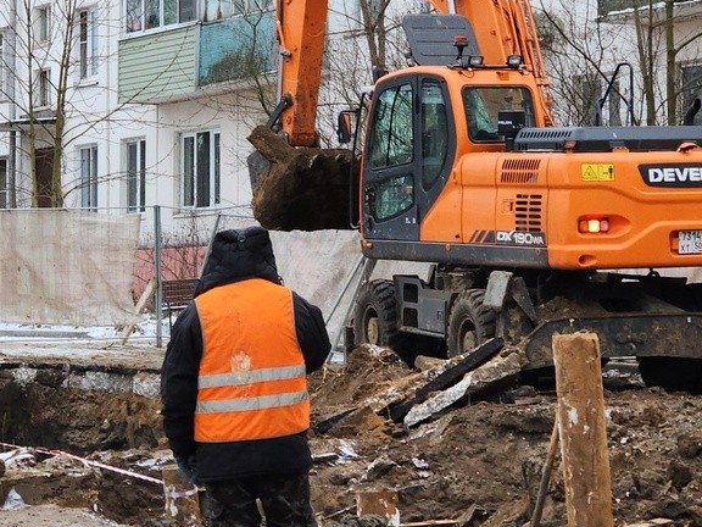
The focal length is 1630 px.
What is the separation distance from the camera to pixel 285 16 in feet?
53.5

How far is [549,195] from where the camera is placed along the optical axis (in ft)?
40.6

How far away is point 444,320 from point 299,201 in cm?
222

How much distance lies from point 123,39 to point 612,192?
2106cm

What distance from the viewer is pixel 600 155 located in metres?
12.4

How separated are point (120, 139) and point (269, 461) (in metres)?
27.8

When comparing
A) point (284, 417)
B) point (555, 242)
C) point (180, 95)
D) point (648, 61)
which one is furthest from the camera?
point (180, 95)

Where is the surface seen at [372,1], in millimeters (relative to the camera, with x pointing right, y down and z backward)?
(353, -4338, -26952)

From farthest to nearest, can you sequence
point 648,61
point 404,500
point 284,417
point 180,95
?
point 180,95, point 648,61, point 404,500, point 284,417

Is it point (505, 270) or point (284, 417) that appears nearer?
point (284, 417)

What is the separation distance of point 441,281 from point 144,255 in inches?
280

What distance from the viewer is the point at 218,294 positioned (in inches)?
270

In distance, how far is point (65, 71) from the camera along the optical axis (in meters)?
27.8

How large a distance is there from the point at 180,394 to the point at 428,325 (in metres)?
8.29

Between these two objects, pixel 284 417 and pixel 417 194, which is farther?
pixel 417 194

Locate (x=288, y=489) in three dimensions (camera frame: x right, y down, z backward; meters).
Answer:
(-0.26, 0.95, -6.89)

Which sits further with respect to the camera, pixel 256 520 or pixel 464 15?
pixel 464 15

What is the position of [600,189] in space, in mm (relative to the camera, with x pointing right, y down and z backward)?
(1901, -562, -12338)

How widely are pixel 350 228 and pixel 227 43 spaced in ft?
44.2

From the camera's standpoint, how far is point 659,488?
29.5ft

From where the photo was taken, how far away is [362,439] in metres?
12.4

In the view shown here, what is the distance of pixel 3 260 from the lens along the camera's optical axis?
2062cm

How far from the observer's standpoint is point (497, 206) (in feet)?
42.4
